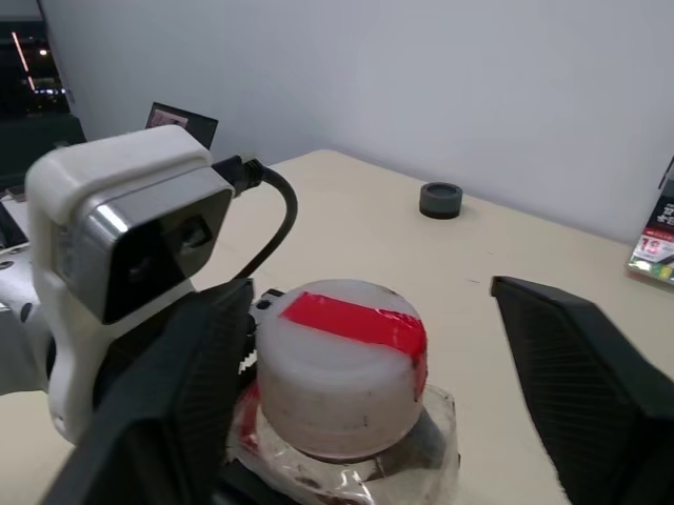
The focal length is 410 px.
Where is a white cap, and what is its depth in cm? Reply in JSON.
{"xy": [342, 342], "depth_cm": 8.5}
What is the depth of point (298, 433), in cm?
8.7
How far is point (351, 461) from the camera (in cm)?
8.9
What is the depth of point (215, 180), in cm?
11.1
